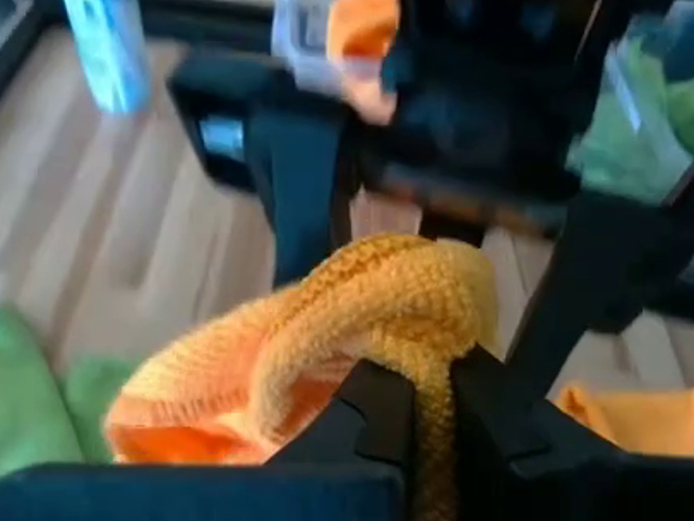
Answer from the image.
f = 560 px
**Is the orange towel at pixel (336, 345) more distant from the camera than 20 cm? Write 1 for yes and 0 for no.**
0

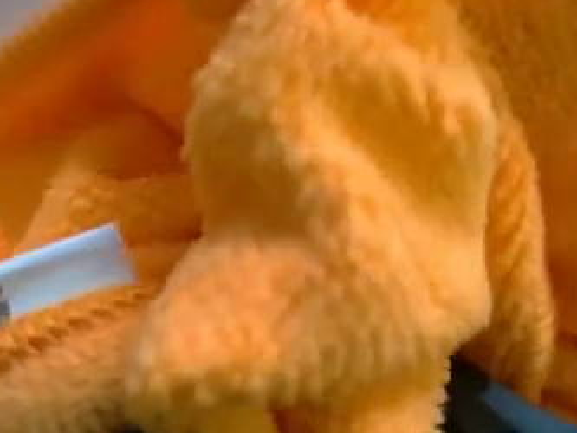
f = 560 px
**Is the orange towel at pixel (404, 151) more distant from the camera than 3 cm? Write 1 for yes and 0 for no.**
1

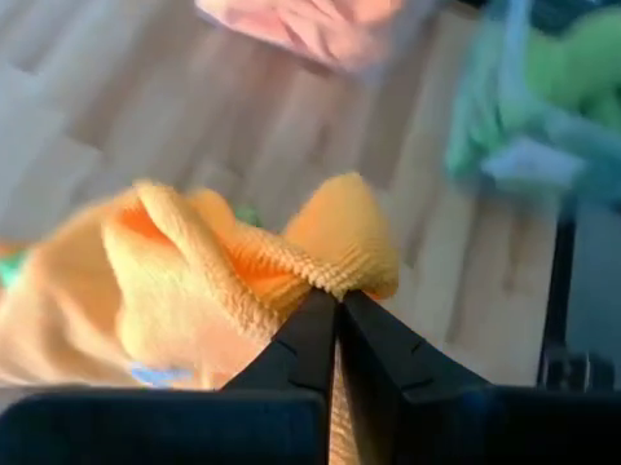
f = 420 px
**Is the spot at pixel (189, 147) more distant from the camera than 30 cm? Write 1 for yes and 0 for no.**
1

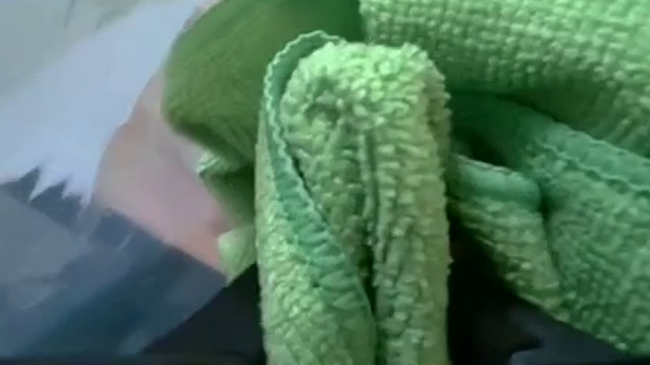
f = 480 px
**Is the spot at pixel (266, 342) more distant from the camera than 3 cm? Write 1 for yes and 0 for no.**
1

